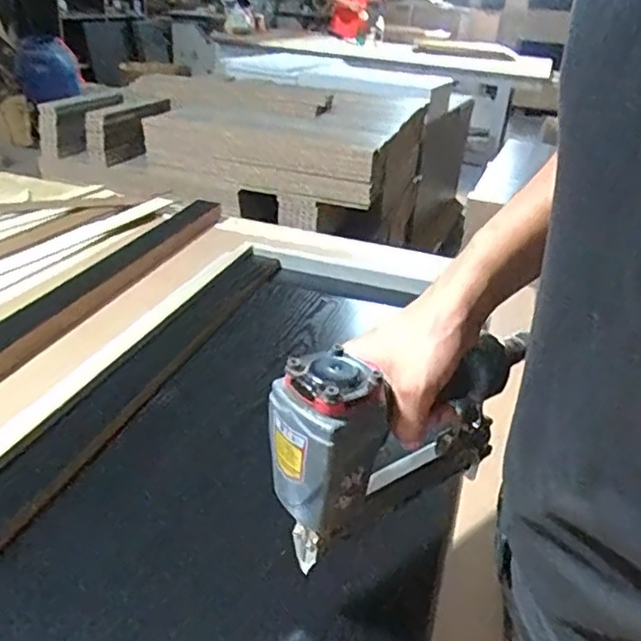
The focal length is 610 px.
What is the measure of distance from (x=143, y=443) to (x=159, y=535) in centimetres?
11.6

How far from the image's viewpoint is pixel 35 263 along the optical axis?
0.99 m

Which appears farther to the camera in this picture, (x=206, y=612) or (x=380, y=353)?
(x=206, y=612)

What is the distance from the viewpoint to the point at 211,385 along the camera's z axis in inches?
28.90

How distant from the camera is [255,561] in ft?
1.76

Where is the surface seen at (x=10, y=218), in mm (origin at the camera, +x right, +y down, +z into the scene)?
(-574, -189, 1126)

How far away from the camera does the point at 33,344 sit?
78.1cm

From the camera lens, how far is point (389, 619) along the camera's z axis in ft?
1.61

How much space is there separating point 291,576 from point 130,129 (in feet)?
4.59

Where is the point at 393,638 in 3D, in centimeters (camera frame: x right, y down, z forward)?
(5.7, 24.7, 47.4)

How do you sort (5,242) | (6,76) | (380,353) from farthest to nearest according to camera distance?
(6,76) → (5,242) → (380,353)

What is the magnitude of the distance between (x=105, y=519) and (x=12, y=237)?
69.5cm

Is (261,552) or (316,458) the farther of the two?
(261,552)

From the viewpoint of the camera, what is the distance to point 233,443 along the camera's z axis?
667mm

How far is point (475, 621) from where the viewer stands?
49.9 cm

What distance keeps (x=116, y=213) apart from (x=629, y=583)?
1.09 meters

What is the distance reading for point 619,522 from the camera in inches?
11.12

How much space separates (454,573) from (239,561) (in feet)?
0.62

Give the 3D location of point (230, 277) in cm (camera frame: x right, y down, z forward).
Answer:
(-13.8, -6.5, 92.8)

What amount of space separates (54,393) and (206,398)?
16.6 cm

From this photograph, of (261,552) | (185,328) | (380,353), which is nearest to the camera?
(380,353)

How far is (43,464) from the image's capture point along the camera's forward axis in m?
0.58

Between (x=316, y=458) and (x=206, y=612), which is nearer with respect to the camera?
(x=316, y=458)
